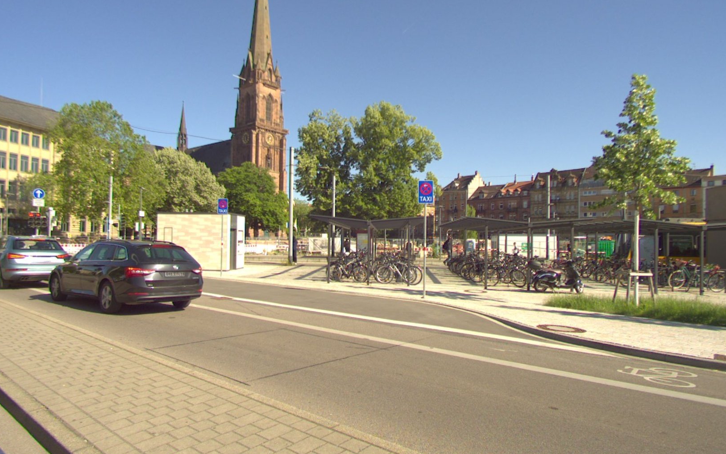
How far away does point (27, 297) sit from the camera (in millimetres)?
10991

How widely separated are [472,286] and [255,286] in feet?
26.9

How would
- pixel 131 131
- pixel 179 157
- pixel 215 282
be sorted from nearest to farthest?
pixel 215 282 < pixel 131 131 < pixel 179 157

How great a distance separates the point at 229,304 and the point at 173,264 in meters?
2.56

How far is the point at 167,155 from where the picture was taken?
7114cm

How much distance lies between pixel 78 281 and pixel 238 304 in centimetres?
357

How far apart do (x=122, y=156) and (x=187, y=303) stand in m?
58.7

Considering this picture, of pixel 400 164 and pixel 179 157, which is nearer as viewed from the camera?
pixel 400 164

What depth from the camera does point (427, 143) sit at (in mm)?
59847

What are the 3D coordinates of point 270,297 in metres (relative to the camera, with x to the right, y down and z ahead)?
(-2.64, 1.94, 12.49)

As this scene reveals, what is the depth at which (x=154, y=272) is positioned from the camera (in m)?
8.48

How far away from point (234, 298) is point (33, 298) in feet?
16.4

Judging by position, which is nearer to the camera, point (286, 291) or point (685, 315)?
point (685, 315)

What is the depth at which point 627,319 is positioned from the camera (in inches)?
382

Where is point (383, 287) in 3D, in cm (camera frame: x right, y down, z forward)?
(71, 217, 1638)

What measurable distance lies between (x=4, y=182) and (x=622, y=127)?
83.0 m

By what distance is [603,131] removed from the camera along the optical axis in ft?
39.7

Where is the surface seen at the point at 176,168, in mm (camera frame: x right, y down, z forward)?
(-30611, -9205, 71298)

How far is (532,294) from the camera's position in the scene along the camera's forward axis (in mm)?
15277

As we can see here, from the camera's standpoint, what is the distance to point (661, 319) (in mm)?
9981

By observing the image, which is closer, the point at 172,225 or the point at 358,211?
the point at 172,225

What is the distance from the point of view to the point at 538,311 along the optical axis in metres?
10.7

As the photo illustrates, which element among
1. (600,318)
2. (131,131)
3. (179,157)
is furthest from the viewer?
(179,157)
